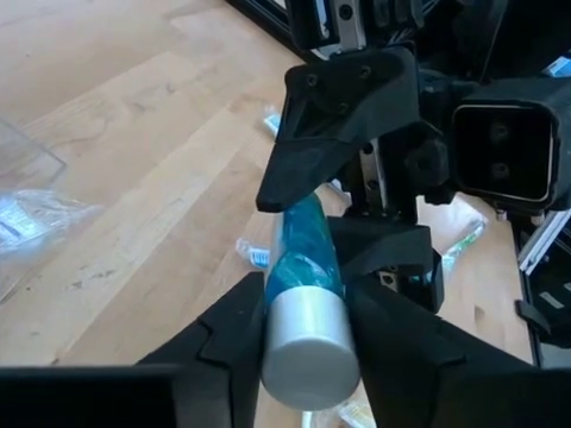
Input: Work out how far the white cap at x=311, y=370 is from the camera's viewpoint. A rough figure will do. Tell me briefly.
Output: In camera coordinates, the white cap at x=311, y=370 has a depth of 8 cm.
